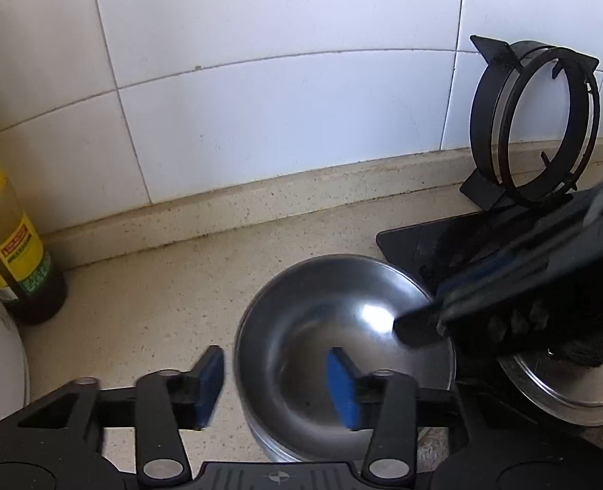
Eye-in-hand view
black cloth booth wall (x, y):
not in the image
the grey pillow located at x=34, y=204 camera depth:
not in view
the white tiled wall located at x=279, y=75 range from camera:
12in
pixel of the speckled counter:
x=177, y=290
